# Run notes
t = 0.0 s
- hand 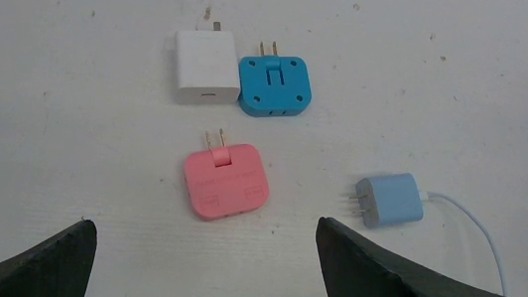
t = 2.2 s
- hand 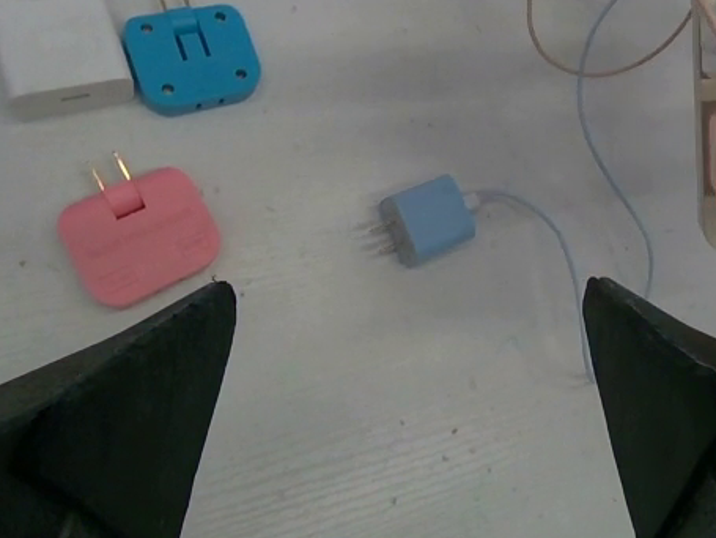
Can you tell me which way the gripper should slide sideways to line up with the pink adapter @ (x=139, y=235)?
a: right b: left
b
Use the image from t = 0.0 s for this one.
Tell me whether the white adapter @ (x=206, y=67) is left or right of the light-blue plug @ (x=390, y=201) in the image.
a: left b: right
a
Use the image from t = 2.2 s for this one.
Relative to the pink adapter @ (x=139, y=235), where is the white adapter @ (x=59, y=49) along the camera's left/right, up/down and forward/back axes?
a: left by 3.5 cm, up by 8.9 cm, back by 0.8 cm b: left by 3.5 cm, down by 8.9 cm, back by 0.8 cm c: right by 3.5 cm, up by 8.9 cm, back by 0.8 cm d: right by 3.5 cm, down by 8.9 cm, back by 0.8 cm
a
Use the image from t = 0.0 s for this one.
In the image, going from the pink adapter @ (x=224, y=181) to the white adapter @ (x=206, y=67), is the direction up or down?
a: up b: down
a
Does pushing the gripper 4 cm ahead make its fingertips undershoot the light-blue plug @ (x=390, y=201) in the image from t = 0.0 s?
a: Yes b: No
a
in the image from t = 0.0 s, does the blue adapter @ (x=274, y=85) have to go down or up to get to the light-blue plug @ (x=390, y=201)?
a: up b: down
b
